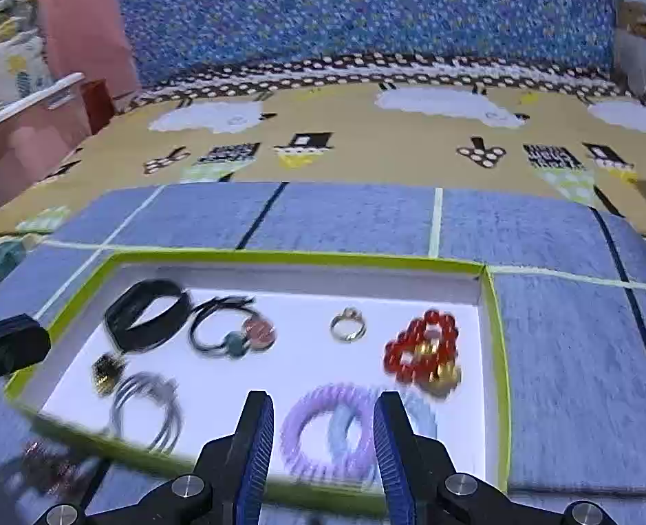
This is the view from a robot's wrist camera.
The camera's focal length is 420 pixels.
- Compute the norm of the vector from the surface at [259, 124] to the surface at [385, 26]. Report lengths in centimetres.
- 66.0 centimetres
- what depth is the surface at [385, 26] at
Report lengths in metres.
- 1.182 metres
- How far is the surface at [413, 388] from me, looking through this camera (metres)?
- 0.215 metres
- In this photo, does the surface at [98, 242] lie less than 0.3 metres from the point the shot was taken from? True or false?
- False
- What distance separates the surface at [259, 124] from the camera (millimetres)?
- 842 millimetres
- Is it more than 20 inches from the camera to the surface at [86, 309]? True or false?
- False
